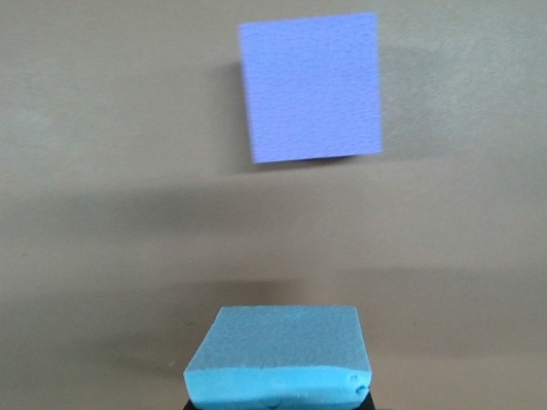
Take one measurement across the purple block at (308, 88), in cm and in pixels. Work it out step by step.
Real span: about 5.9 cm
Opposite edges: (245, 94), (380, 82)
Span in the image = sqrt((380 - 245)^2 + (94 - 82)^2) = 136 px
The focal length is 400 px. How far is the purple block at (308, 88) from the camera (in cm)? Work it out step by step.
Distance = focal length * real span / span in the image = 400 * 5.9 / 136 = 17.4 cm
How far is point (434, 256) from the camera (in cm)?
25.2
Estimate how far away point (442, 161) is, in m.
0.236
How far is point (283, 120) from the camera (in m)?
0.177
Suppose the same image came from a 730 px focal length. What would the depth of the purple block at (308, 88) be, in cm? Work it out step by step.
Distance = focal length * real span / span in the image = 730 * 5.9 / 136 = 31.7 cm
